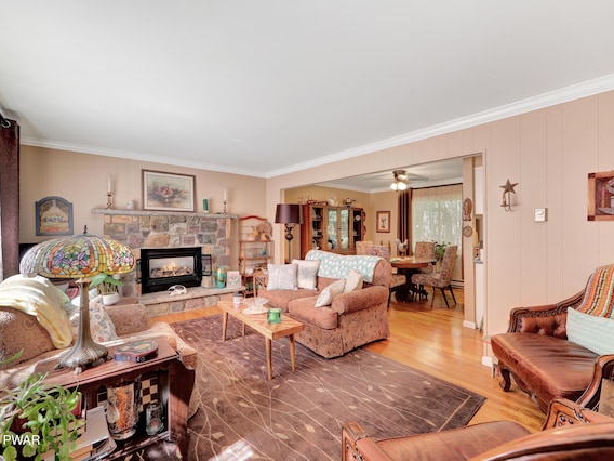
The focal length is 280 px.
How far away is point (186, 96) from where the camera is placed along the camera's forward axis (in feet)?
8.37

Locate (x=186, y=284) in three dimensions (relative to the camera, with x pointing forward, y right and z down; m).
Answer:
(5.11, -2.18, 0.97)

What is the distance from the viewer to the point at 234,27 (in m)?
1.66

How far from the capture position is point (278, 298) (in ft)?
12.0

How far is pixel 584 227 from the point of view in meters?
2.34

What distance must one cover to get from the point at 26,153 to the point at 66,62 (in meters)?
2.68

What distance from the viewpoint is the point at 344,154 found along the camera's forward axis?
4.34 metres

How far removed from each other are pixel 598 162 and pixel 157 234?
545 cm

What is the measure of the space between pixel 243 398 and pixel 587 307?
2.69 m

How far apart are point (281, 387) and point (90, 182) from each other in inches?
161

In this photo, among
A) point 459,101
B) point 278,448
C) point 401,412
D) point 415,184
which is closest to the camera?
point 278,448

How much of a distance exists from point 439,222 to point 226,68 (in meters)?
6.15

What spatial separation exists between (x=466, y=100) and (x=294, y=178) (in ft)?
10.7

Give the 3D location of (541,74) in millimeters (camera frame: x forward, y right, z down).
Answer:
(2168, 1786, -1193)

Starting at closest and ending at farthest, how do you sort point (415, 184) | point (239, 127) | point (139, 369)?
1. point (139, 369)
2. point (239, 127)
3. point (415, 184)

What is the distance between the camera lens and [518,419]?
198 cm

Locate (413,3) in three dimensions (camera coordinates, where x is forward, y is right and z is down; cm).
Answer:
(148, 56, -119)

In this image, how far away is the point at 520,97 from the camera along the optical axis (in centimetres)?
254

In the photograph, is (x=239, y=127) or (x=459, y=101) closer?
(x=459, y=101)

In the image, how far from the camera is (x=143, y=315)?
251 cm

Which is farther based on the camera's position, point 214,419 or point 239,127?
point 239,127

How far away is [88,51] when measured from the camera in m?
1.89
